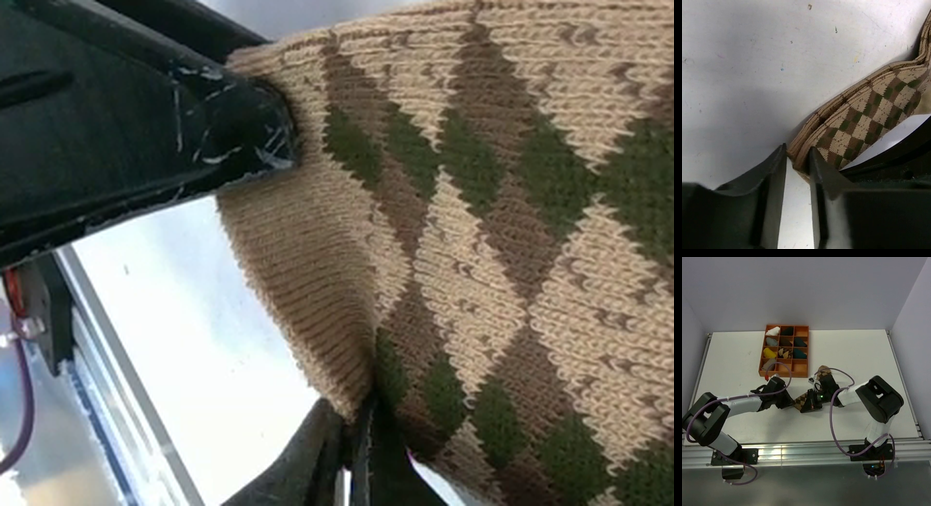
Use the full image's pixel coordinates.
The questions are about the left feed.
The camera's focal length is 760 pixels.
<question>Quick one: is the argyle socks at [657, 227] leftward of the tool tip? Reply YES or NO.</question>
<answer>NO.</answer>
